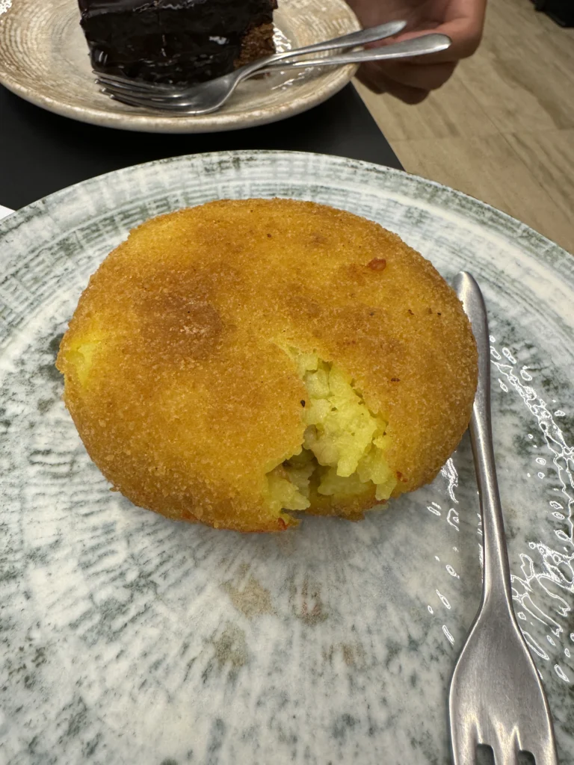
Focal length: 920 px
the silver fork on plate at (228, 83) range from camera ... 364 mm
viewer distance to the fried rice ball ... 236 mm
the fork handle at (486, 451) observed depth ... 254 mm
